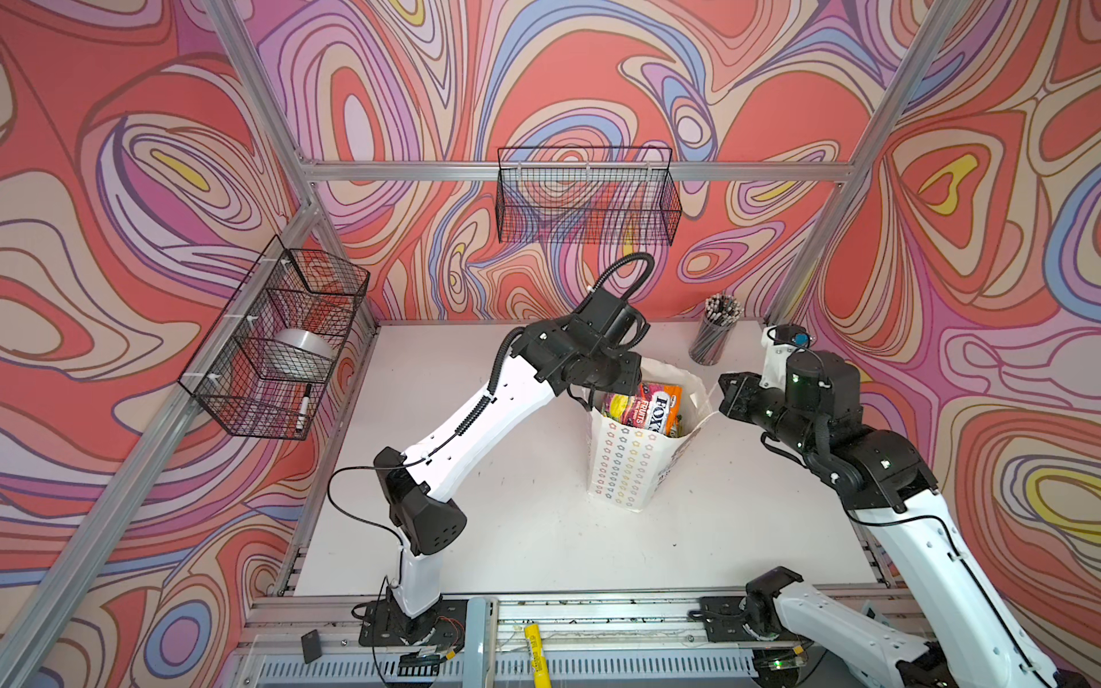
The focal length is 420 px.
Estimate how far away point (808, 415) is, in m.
0.478
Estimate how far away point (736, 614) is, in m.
0.751
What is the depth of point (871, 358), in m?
0.889
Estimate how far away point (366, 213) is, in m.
1.008
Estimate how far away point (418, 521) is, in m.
0.438
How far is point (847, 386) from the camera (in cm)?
44.4
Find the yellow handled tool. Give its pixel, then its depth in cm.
(532, 631), 72.2 cm
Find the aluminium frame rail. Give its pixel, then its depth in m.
(506, 171), 0.902 m
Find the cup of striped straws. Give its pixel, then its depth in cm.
(723, 311), 101.5 cm
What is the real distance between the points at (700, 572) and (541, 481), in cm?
36.3
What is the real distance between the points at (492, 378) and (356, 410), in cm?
71.9
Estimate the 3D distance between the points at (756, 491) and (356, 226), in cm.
112.2
